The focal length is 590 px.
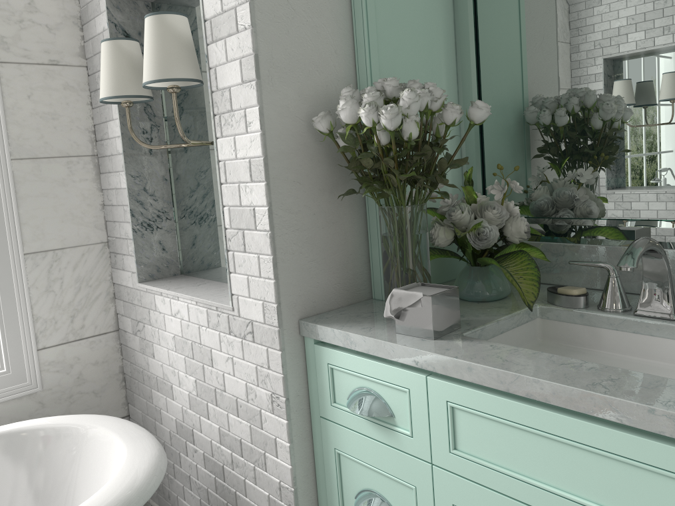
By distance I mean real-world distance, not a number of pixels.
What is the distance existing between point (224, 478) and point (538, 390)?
1.28 m

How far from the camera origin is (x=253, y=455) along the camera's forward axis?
72.4 inches

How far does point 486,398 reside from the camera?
1228 mm

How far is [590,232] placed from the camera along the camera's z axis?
173 cm

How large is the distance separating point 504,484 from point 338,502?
0.60 m

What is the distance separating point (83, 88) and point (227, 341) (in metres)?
1.29

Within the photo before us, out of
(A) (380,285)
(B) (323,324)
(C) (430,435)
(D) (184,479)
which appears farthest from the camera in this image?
(D) (184,479)

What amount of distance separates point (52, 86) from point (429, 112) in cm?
163

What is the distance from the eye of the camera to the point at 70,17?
7.67 feet

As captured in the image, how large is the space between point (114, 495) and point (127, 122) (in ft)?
4.00

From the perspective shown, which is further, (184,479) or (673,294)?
(184,479)

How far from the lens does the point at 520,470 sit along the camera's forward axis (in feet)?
3.94

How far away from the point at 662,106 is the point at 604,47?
0.23 m

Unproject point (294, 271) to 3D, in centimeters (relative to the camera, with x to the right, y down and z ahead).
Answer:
(-12, 5, 165)

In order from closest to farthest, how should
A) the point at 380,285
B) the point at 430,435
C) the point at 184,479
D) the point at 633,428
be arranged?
the point at 633,428, the point at 430,435, the point at 380,285, the point at 184,479

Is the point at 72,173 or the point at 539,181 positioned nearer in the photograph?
the point at 539,181

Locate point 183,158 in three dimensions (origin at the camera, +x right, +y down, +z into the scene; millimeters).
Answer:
(-598, -366, 2275)

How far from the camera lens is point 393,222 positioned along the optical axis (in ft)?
5.09

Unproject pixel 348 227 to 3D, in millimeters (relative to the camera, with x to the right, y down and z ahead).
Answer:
(33, -78, 1776)

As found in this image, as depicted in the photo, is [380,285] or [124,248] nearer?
[380,285]

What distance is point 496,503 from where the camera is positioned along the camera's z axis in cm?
125

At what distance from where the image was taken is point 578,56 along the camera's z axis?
66.2 inches

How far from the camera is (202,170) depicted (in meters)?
2.18
